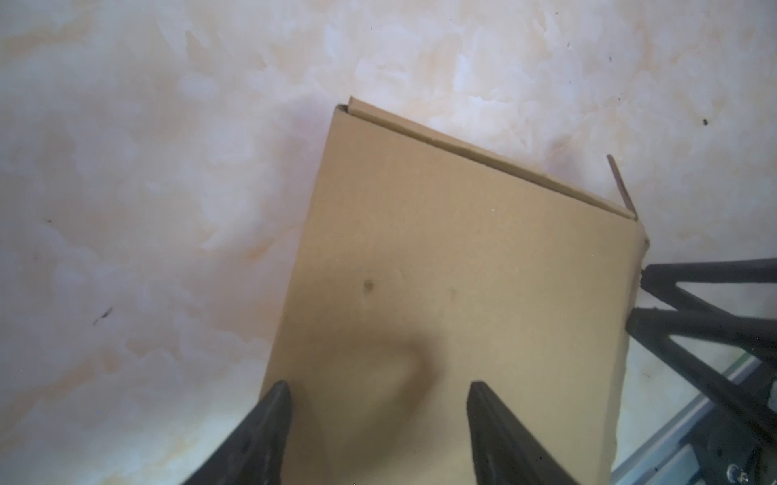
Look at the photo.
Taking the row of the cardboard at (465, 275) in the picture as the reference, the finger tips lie below it.
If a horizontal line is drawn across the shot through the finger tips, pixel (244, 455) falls below it.
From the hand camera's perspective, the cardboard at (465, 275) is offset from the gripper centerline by 2.5 cm up.
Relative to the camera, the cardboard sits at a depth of 11.5 cm.
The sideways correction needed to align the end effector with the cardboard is 3.8 cm to the right.
